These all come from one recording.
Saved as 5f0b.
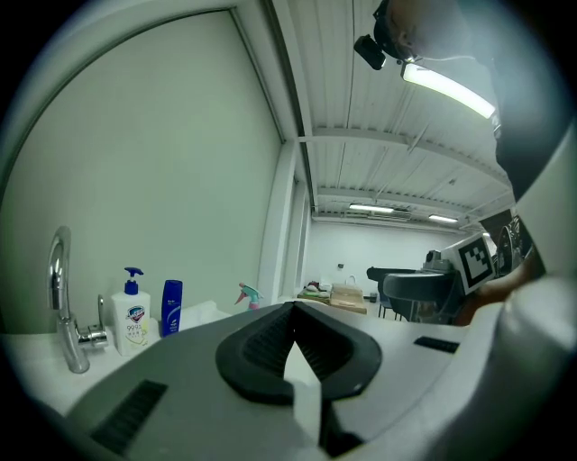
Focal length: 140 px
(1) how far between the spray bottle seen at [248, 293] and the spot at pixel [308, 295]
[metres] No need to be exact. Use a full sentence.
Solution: As the crow flies, the spray bottle seen at [248, 293] to the spot at pixel [308, 295] is 1.7m.
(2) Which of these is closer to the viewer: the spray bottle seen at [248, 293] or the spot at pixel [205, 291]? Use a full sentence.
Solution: Between the spot at pixel [205, 291] and the spray bottle seen at [248, 293], the nearer to the camera turns out to be the spray bottle seen at [248, 293].
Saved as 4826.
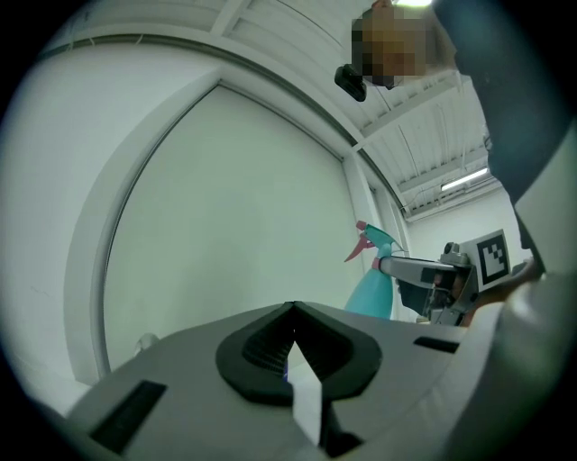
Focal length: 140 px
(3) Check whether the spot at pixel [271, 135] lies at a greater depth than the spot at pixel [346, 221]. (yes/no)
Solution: no
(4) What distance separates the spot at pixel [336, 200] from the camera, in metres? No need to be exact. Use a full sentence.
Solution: The spot at pixel [336, 200] appears at a camera distance of 1.1m.
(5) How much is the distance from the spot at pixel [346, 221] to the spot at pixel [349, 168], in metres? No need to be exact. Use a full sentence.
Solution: The straight-line distance between the spot at pixel [346, 221] and the spot at pixel [349, 168] is 0.8m.
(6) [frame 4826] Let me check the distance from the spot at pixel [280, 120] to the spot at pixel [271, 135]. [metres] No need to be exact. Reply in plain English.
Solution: Straight-line distance, the spot at pixel [280, 120] to the spot at pixel [271, 135]: 0.4m.
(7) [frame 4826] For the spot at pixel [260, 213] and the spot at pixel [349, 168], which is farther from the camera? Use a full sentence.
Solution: Between the spot at pixel [260, 213] and the spot at pixel [349, 168], the greater distance from the camera belongs to the spot at pixel [349, 168].
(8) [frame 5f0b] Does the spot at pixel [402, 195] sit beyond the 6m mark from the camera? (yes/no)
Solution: no
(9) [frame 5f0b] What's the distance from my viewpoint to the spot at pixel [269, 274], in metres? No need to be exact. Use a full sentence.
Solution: Seen from the camera, the spot at pixel [269, 274] lies at a depth of 1.3m.
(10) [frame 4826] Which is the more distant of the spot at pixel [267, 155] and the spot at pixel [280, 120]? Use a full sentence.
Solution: In terms of distance to the camera, between the spot at pixel [267, 155] and the spot at pixel [280, 120] the larger belongs to the spot at pixel [280, 120].
